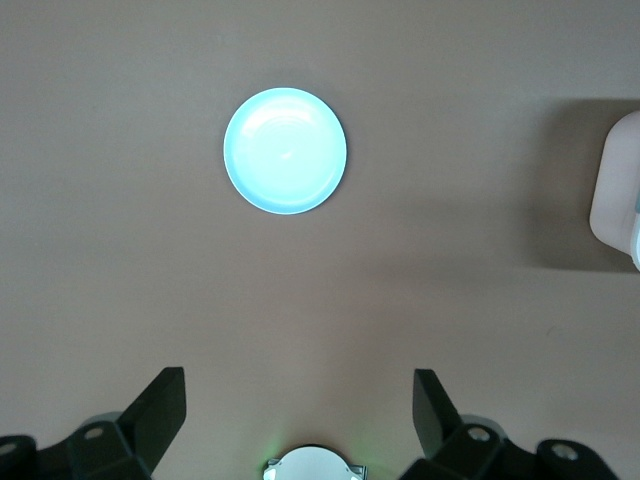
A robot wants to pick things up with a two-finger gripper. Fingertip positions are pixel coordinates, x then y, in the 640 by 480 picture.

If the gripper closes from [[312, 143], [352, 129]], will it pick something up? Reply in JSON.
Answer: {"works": true}

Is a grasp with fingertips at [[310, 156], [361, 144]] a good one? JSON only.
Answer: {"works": true}

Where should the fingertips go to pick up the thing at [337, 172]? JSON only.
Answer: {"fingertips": [[284, 127], [289, 74]]}

